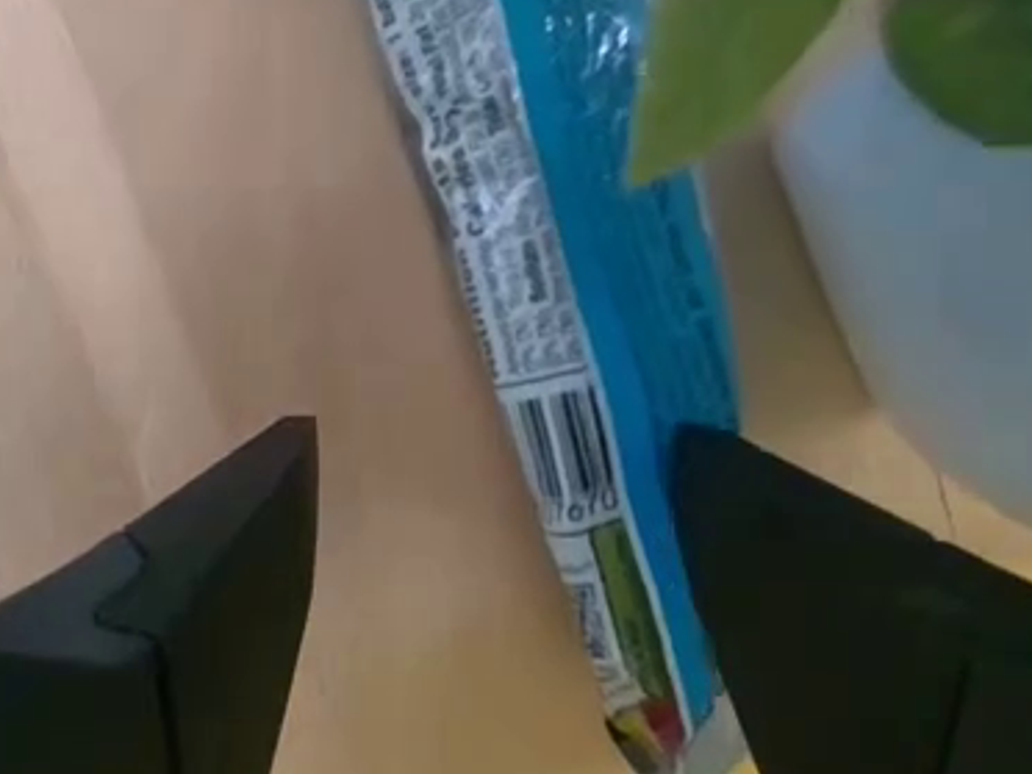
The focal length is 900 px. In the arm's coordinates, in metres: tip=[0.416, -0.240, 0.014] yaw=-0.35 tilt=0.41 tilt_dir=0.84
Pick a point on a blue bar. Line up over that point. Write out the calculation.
Blue bar: pixel (559, 273)
Where the gripper would land: (460, 458)
Error right in the picture ≈ 0.005 m
Error up in the picture ≈ 0.024 m
Picture right, in the arm's axes = (cos(yaw), sin(yaw)) = (cos(-0.35), sin(-0.35)) = (0.939, -0.343)
Picture up, in the arm's axes = (-sin(yaw), cos(yaw)) = (0.343, 0.939)
Move = error right × picture right + error up × picture up = 0.005 × (0.939, -0.343) + 0.024 × (0.343, 0.939) = (0.013, 0.021) m
New position = tip + move = (0.416, -0.240) + (0.013, 0.021) = (0.429, -0.219) m
Distance to move = √(0.013² + 0.021²) = 0.025 m
Lined up before moving (within 0.02 m)? 0.025 ≥ 0.02, so no
